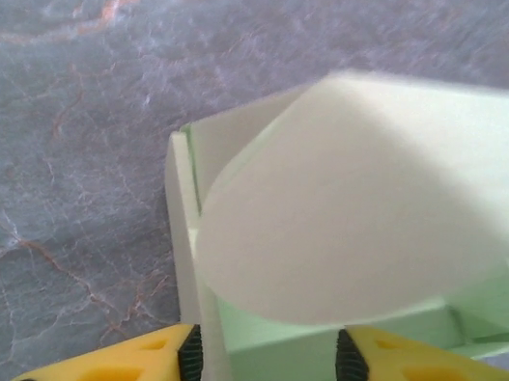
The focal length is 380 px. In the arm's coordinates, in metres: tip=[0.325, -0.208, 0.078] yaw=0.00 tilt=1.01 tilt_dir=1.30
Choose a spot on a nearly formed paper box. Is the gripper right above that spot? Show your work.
Nearly formed paper box: at (268, 370)
Spot straight below the gripper: (233, 356)
Offset right in the picture ~ 0.027 m
Offset up in the picture ~ 0.000 m
Picture right, in the arm's axes = (cos(yaw), sin(yaw)) = (cos(0.00), sin(0.00)) = (1.000, 0.000)
Picture up, in the arm's axes = (-sin(yaw), cos(yaw)) = (0.000, 1.000)
Move = offset right * picture right + offset up * picture up = 0.027 * (1.000, 0.000) + 0.000 * (0.000, 1.000) = (0.027, 0.000) m
Target = tip + move = (0.325, -0.208) + (0.027, 0.000) = (0.352, -0.208) m
Length of the move = sqrt(0.027**2 + 0.000**2) = 0.027 m
Lined up (within 0.02 m)? 0.027 >= 0.02, so no
